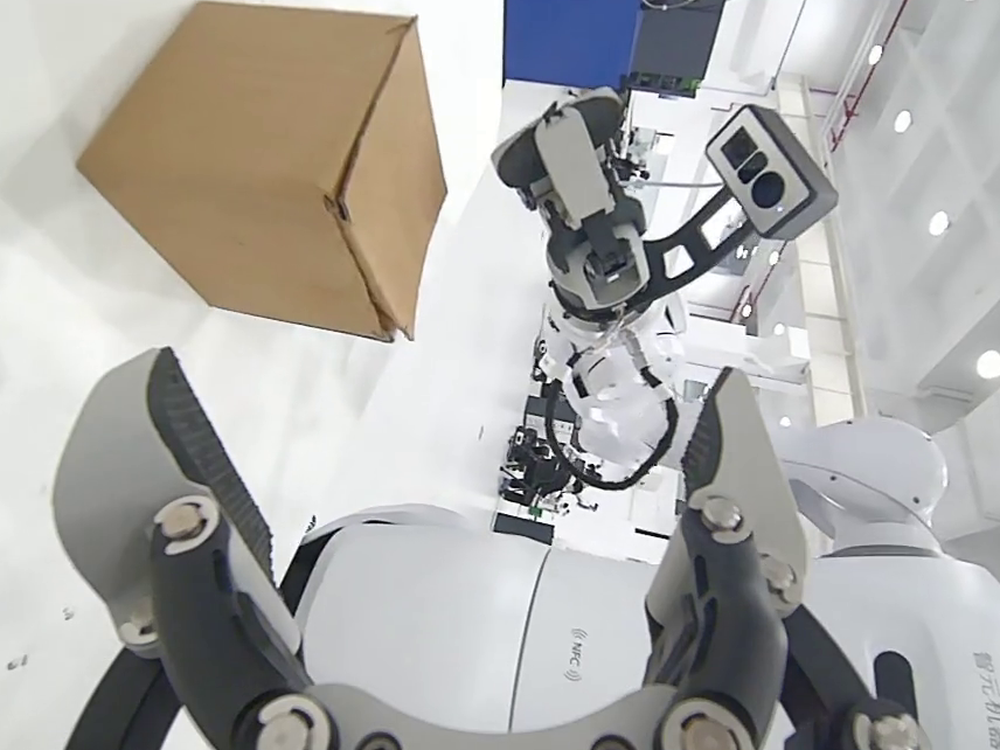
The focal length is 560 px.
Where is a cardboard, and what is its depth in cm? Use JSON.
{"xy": [272, 154], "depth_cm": 15.6}
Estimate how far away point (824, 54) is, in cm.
693.4
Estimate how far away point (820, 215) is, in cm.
28.0
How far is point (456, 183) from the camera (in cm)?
53.7
